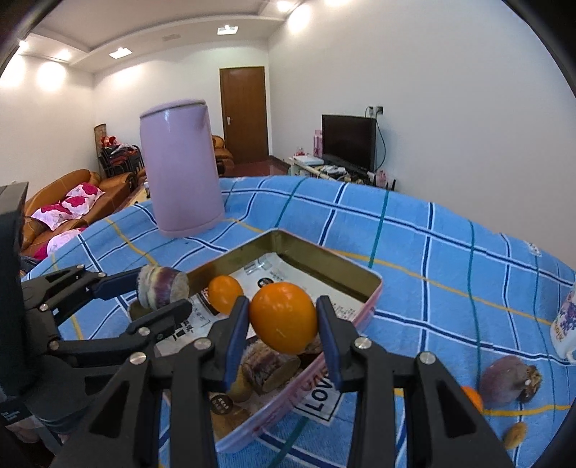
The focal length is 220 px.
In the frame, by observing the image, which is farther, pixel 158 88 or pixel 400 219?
pixel 158 88

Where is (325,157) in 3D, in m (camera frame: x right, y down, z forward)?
(0.456, -0.934, 2.143)

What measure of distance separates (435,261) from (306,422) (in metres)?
0.260

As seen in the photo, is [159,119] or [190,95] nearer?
[159,119]

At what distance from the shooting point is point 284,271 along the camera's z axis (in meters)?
0.271

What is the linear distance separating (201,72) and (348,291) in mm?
4580

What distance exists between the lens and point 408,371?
6.1cm

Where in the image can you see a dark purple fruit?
(508, 380)

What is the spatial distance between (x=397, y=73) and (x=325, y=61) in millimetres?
1103

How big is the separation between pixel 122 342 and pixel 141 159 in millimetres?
4308

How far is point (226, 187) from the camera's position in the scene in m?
0.471

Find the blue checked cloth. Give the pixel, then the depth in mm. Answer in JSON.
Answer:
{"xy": [425, 252], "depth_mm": 265}

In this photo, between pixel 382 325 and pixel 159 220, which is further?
pixel 159 220

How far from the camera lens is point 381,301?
0.220m

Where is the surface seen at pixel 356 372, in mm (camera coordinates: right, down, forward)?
(26, 44, 65)

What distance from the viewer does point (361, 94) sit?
59.30 inches

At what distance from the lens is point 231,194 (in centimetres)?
45.0

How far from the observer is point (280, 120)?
11.224 feet

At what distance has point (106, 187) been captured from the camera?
245.9 cm
